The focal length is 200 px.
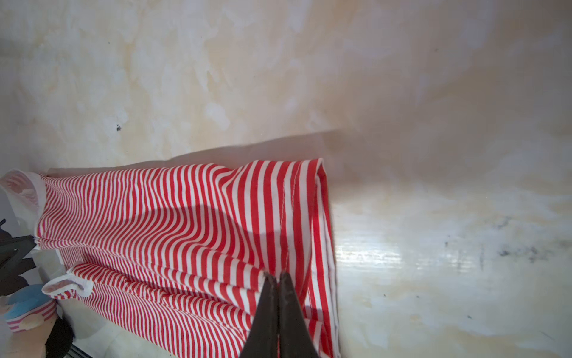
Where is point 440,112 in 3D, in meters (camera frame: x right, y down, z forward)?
(0.080, -0.027, 0.098)

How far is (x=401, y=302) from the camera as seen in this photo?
12.6 centimetres

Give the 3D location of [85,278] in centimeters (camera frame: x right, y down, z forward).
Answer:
(-30.7, 15.9, 31.7)

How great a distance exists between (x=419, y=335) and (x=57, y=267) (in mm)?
640

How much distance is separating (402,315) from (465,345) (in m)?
0.032

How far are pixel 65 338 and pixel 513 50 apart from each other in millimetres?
808

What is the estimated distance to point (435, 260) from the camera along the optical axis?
0.371ft

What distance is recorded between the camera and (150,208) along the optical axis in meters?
0.215

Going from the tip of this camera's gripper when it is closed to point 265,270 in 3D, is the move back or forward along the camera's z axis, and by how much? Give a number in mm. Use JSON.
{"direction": "forward", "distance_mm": 50}

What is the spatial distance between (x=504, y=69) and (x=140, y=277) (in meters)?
0.369

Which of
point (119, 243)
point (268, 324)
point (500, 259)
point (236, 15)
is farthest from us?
point (119, 243)

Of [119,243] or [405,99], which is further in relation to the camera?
[119,243]

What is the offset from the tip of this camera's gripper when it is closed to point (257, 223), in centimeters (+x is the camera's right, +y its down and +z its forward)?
(-1.4, -1.6, 4.5)

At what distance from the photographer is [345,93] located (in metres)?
0.115

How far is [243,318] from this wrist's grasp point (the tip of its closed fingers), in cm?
11.1

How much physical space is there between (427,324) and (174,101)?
0.780 ft

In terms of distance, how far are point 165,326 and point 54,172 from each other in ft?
0.951

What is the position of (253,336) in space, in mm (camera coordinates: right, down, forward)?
(-8, 47, 60)

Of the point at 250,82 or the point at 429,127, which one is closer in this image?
the point at 429,127

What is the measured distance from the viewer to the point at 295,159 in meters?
0.137

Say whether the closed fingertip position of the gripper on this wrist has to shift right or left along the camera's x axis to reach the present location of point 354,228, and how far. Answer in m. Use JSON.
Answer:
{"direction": "right", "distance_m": 0.050}

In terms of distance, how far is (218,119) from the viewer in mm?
158

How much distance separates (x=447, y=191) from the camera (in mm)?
104

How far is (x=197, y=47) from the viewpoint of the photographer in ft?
0.498

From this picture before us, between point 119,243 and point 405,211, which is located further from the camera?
point 119,243

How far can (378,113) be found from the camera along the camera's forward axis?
110mm

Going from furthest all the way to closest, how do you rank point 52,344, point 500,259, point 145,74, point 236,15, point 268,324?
1. point 52,344
2. point 145,74
3. point 236,15
4. point 500,259
5. point 268,324
